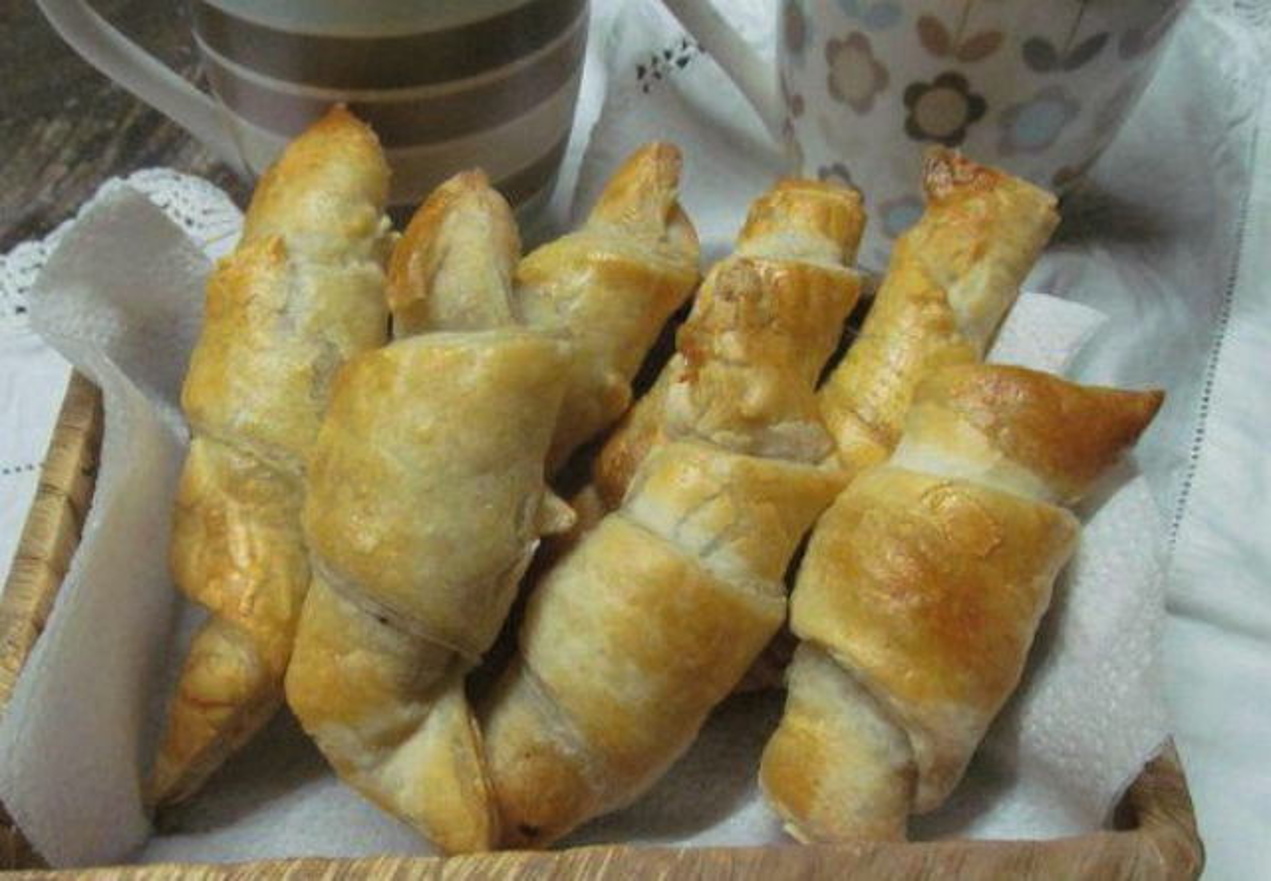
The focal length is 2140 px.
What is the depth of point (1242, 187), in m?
0.556
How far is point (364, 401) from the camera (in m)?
0.367
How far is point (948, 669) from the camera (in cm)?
36.0
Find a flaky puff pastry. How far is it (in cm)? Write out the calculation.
Pixel: (265, 431)
Opposite edges: (187, 794), (336, 110)
Size in the image = sqrt((336 - 187)^2 + (794 - 110)^2) = 700 px
Real size: about 13.0 cm
Distance = focal length * real size / size in the image = 2140 * 13.0 / 700 = 39.7 cm
